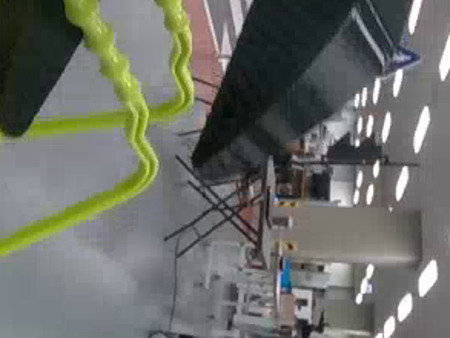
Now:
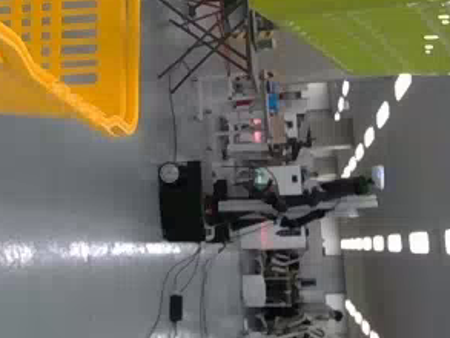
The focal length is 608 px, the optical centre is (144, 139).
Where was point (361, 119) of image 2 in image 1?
[383, 307]
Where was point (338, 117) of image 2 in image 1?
[360, 300]
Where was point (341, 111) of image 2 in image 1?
[364, 293]
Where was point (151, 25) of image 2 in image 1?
[166, 184]
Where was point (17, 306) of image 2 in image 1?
out of view
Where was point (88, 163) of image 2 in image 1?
[64, 327]
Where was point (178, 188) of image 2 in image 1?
out of view
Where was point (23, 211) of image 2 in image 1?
out of view
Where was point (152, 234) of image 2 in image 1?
out of view
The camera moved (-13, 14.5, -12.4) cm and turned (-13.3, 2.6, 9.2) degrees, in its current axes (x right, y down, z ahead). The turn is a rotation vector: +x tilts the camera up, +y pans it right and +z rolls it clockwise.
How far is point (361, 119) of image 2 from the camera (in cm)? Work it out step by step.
Match in image 1: (383, 307)
Lens distortion: small
With the camera's turn undone = (383, 307) rotated by (13.3, -2.6, -9.2) degrees = (357, 125)
Parallax in y = 125 − 119 = 6 px, too small to triangulate
Estimated depth ≈ 802.9 cm
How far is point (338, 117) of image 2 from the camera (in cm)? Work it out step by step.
Match in image 1: (360, 300)
Lens distortion: small
With the camera's turn undone = (360, 300) rotated by (13.3, -2.6, -9.2) degrees = (335, 122)
Parallax in y = 122 − 117 = 5 px, too small to triangulate
Estimated depth ≈ 792.9 cm
